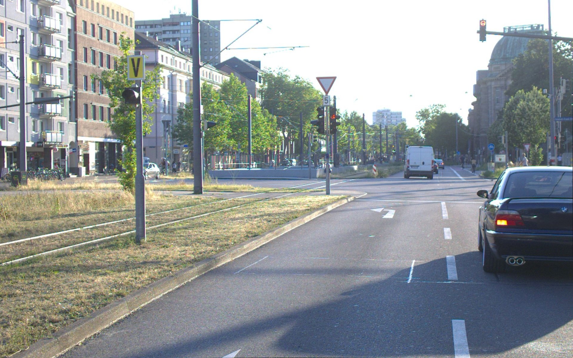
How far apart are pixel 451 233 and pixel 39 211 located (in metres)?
12.6

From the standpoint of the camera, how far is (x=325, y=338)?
8.67m

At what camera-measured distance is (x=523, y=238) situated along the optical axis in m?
12.1

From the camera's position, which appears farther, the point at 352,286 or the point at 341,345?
the point at 352,286

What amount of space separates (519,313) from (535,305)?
2.40ft

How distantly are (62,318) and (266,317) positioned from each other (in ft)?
6.18

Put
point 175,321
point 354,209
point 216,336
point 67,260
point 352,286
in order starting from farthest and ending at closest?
point 354,209, point 67,260, point 352,286, point 175,321, point 216,336

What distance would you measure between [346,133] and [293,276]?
90.8 ft

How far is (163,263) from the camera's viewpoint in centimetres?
1351

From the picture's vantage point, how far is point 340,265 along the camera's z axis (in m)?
14.1

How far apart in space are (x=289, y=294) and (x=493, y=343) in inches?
127

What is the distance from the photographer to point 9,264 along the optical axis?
14367 millimetres

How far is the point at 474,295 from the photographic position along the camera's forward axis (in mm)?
11430

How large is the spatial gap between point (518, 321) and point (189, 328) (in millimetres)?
3115

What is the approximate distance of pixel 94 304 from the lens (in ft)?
31.5

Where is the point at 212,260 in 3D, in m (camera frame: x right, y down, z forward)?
(-0.96, 1.12, 13.57)

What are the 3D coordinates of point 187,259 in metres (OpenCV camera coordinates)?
(-1.32, 1.15, 14.00)

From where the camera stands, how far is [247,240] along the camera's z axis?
16924 mm

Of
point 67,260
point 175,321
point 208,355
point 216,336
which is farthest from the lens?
point 67,260

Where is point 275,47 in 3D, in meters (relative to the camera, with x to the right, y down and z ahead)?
(-0.38, -5.05, 40.61)

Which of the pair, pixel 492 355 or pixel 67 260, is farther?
pixel 67 260

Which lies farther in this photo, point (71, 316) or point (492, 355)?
point (71, 316)

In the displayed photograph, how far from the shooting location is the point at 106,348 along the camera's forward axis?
318 inches
